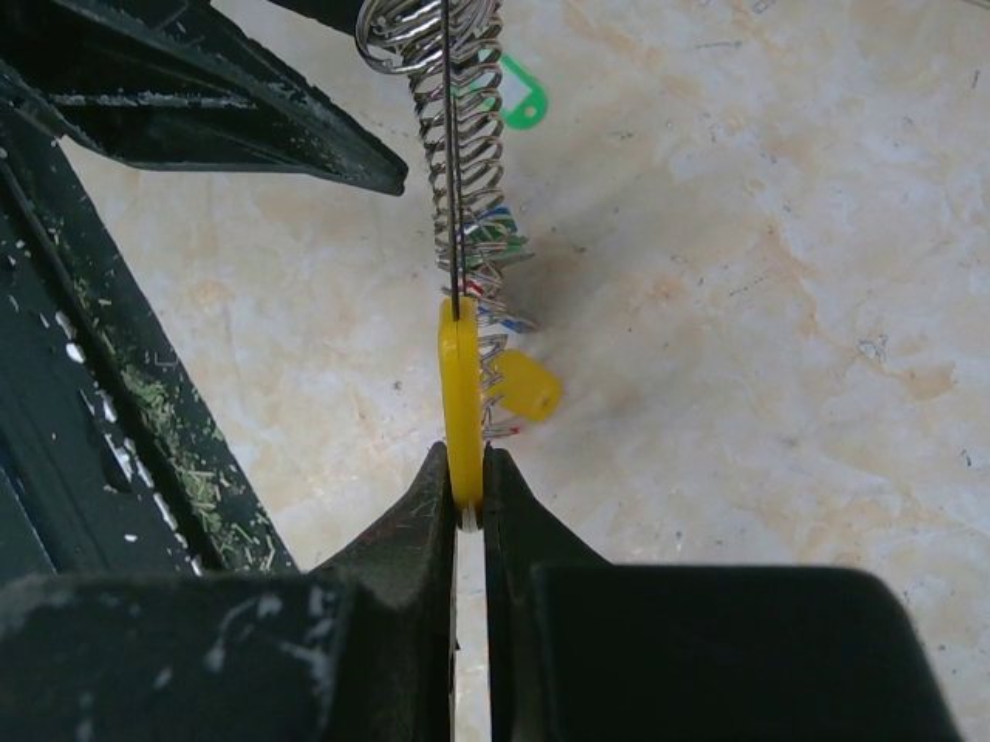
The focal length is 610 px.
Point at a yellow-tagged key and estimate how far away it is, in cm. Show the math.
Pixel: (531, 390)
Edge pixels: (507, 411), (539, 363)
Span in pixels = √((539 − 507)² + (411 − 363)²) = 58 px
True span ≈ 2.5 cm
Distance = focal length × true span ÷ span in pixels = 610 × 2.5 ÷ 58 = 26.3 cm
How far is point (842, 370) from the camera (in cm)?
25.1
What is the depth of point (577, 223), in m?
0.267
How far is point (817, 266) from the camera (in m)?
0.253
